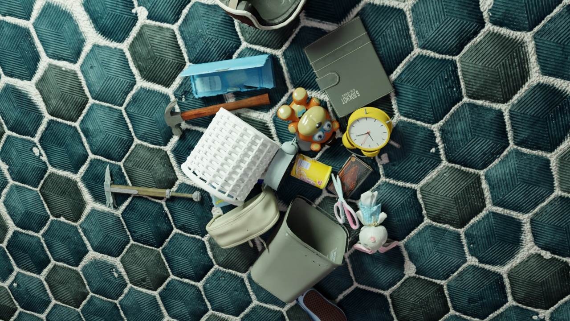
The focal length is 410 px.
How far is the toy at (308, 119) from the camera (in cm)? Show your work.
Edge pixels: (292, 94), (332, 141)
True size ≈ 16.3 cm
Size in pixels = √((332 − 292)² + (141 − 94)²) = 62 px
Depth = focal length × true size ÷ size in pixels = 410 × 16.3 ÷ 62 = 107.8 cm
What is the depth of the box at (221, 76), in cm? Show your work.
Edge pixels: (179, 75), (272, 63)
True size ≈ 24.5 cm
Size in pixels = √((272 − 179)² + (75 − 63)²) = 94 px
Depth = focal length × true size ÷ size in pixels = 410 × 24.5 ÷ 94 = 106.9 cm
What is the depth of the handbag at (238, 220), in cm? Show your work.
Edge pixels: (212, 238), (277, 200)
True size ≈ 21.1 cm
Size in pixels = √((277 − 212)² + (238 − 200)²) = 75 px
Depth = focal length × true size ÷ size in pixels = 410 × 21.1 ÷ 75 = 115.3 cm
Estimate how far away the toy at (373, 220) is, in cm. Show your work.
Edge pixels: (370, 191), (370, 254)
True size ≈ 17.4 cm
Size in pixels = 254 − 191 = 63 px
Depth = focal length × true size ÷ size in pixels = 410 × 17.4 ÷ 63 = 113.2 cm
